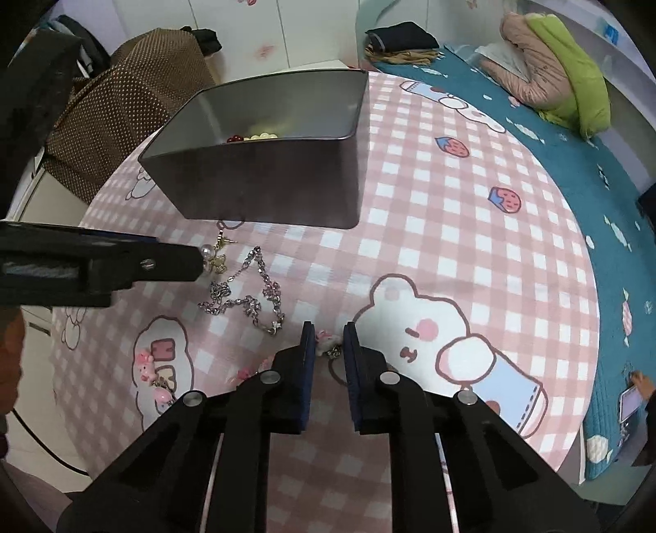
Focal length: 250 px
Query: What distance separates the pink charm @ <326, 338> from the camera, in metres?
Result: Approximately 0.130 meters.
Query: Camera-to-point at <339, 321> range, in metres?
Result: 0.134 meters or so.
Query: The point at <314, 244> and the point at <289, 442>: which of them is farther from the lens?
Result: Farther: the point at <314, 244>
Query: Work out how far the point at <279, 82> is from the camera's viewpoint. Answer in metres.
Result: The depth is 0.153 meters.
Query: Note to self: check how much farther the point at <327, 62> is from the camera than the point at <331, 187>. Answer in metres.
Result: 0.882 meters farther.
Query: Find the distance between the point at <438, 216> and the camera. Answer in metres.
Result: Roughly 0.155 meters from the viewpoint.
